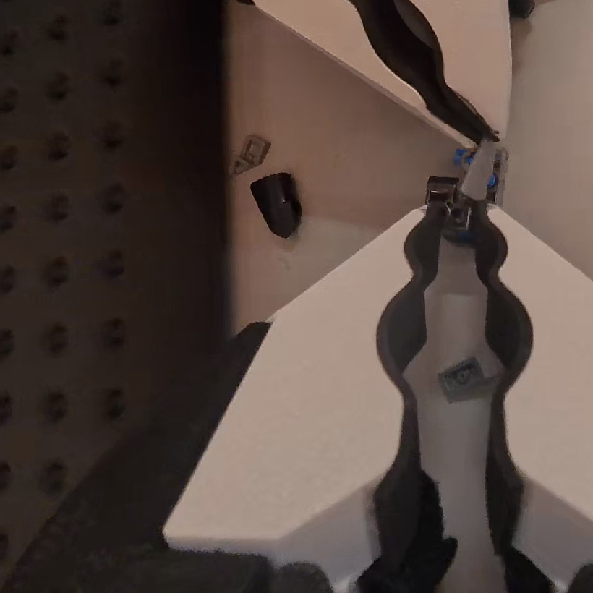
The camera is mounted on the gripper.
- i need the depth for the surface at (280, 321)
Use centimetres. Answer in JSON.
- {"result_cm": 10}
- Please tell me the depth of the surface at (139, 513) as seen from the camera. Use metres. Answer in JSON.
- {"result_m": 0.07}
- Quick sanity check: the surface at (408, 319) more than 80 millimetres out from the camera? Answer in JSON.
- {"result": true}
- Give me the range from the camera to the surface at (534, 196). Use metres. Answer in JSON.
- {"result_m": 0.16}
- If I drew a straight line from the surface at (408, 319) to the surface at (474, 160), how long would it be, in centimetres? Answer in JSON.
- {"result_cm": 7}
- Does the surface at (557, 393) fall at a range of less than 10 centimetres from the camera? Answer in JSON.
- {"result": true}
